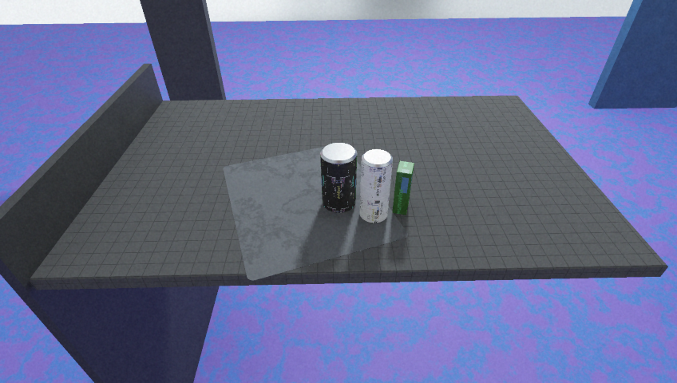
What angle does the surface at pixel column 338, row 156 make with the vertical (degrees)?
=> 89
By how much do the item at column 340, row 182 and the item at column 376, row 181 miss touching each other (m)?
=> 0.015
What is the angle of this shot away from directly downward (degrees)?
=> 51
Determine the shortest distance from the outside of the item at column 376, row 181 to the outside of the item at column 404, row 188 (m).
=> 0.010
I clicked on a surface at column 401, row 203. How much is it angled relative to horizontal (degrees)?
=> 90
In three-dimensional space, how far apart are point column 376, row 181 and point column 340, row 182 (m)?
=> 0.071
